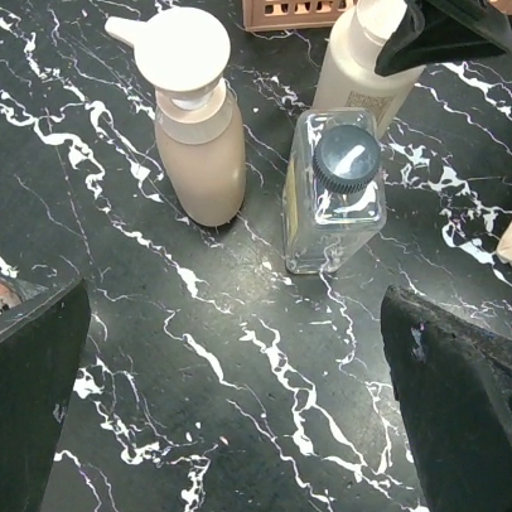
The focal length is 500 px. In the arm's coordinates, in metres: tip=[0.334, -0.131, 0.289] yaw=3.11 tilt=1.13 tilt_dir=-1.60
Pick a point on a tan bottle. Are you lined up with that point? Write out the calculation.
Tan bottle: at (180, 47)
Going straight down, the gripper lands at: (236, 339)
Gap right in the image ≈ -0.028 m
Gap up in the image ≈ 0.132 m
Image right, in the arm's axes = (cos(yaw), sin(yaw)) = (cos(3.11), sin(3.11)) = (-1.000, 0.032)
Image up, in the arm's axes = (-sin(yaw), cos(yaw)) = (-0.032, -1.000)
Move = gap right × image right + gap up × image up = -0.028 × (-1.000, 0.032) + 0.132 × (-0.032, -1.000) = (0.024, -0.133) m
New position = tip + move = (0.334, -0.131) + (0.024, -0.133) = (0.358, -0.264) m
Distance to move = √(0.024² + (-0.133)²) = 0.135 m
Lined up (within 0.02 m)? 0.135 ≥ 0.02, so no
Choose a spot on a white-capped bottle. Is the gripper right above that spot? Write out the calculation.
White-capped bottle: at (349, 83)
Going straight down, the gripper lands at: (236, 339)
Gap right in the image ≈ 0.078 m
Gap up in the image ≈ 0.168 m
Image right, in the arm's axes = (cos(yaw), sin(yaw)) = (cos(3.11), sin(3.11)) = (-1.000, 0.032)
Image up, in the arm's axes = (-sin(yaw), cos(yaw)) = (-0.032, -1.000)
Move = gap right × image right + gap up × image up = 0.078 × (-1.000, 0.032) + 0.168 × (-0.032, -1.000) = (-0.083, -0.166) m
New position = tip + move = (0.334, -0.131) + (-0.083, -0.166) = (0.251, -0.297) m
Distance to move = √((-0.083)² + (-0.166)²) = 0.186 m
Lined up (within 0.02 m)? 0.186 ≥ 0.02, so no
